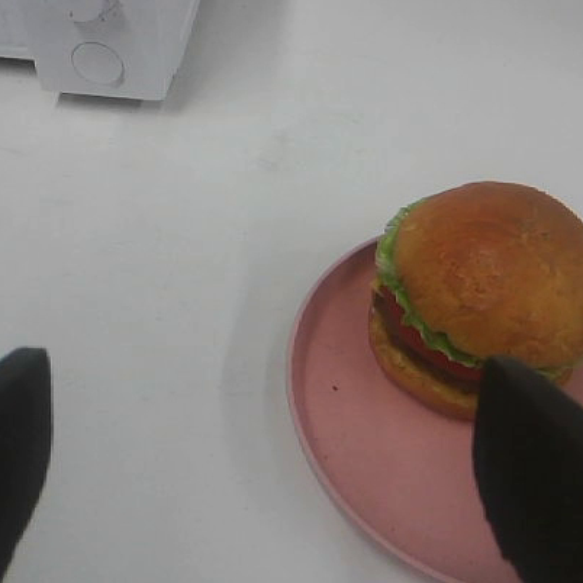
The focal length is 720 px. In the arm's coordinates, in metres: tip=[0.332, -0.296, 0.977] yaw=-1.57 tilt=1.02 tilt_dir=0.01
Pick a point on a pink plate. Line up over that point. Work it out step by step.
Pink plate: pixel (445, 474)
Where the gripper would land: below the picture
Error right in the picture: about 0.087 m
Error up in the picture: about 0.065 m
Picture right, in the arm's axes = (cos(yaw), sin(yaw)) = (cos(-1.57), sin(-1.57)) = (0.001, -1.000)
Picture up, in the arm's axes = (-sin(yaw), cos(yaw)) = (1.000, 0.001)
Move = error right * picture right + error up * picture up = 0.087 * (0.001, -1.000) + 0.065 * (1.000, 0.001) = (0.065, -0.087) m
Goal = tip + move = (0.332, -0.296) + (0.065, -0.087) = (0.397, -0.383) m
Length of the move = sqrt(0.065^2 + (-0.087)^2) = 0.109 m
Lined up before the move (within 0.02 m)? 0.109 >= 0.02, so no
